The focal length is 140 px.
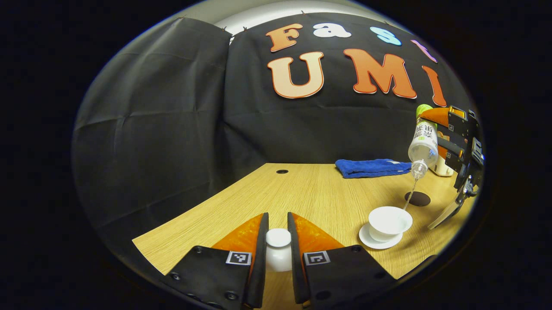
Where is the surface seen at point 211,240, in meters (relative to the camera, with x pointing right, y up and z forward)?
(-0.128, -0.190, 0.208)

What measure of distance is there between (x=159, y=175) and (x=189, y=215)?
29.5cm

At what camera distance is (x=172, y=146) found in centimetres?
46.8

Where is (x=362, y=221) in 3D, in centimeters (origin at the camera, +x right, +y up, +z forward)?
(20.5, -17.2, 24.3)

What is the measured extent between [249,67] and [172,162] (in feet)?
2.628

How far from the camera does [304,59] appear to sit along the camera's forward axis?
593mm

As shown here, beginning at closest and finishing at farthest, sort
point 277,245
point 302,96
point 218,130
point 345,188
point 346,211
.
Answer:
point 277,245
point 346,211
point 345,188
point 302,96
point 218,130

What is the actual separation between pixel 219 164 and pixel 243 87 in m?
0.576

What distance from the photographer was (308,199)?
15.45 inches

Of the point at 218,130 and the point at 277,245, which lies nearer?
the point at 277,245

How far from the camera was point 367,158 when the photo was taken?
613 millimetres

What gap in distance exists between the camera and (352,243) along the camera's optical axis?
188 mm

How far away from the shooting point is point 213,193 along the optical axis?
0.638m

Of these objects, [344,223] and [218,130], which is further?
[218,130]

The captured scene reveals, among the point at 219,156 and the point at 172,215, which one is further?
the point at 219,156

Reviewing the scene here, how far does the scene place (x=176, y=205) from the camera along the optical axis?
465 millimetres

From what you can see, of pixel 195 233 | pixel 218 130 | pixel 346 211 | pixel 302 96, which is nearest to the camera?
pixel 195 233

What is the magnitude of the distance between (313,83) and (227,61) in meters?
0.675

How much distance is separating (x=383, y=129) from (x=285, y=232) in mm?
729

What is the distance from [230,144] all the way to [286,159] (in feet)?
1.283

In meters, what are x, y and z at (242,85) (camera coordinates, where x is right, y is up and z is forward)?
(-0.217, 0.535, 0.774)

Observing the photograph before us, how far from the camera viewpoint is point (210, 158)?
641 mm

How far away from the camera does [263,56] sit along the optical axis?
0.686 metres
